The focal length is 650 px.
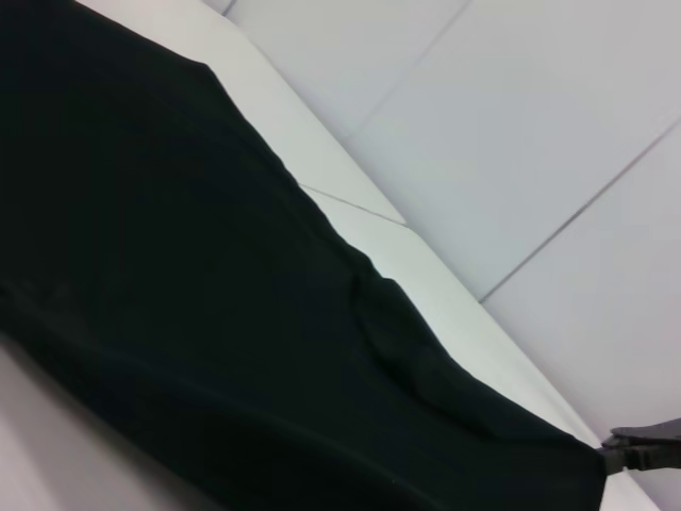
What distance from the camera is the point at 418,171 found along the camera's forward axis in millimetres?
1106

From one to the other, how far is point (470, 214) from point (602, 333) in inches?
10.60

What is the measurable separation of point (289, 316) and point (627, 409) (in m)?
0.644

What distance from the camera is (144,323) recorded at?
356 millimetres

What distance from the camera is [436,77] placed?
1101 millimetres

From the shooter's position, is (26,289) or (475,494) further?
(475,494)

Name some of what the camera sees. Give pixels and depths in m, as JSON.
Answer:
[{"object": "pale tiled floor", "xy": [511, 139], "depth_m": 1.031}, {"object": "shirt", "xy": [214, 320], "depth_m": 0.406}]

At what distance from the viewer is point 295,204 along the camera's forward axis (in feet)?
2.136

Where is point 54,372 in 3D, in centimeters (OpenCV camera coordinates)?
(-12.6, 5.1, 29.5)

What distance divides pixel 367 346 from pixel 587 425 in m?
0.544

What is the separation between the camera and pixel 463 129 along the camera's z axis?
1.072m

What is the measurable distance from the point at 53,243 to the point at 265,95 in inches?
27.95

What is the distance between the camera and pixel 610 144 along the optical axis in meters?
0.959

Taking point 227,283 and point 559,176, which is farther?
point 559,176

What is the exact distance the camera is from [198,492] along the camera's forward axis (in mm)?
303

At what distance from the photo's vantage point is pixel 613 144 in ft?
3.139

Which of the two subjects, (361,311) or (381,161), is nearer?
(361,311)

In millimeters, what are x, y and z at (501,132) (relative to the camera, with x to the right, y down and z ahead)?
(268, -203, 1040)
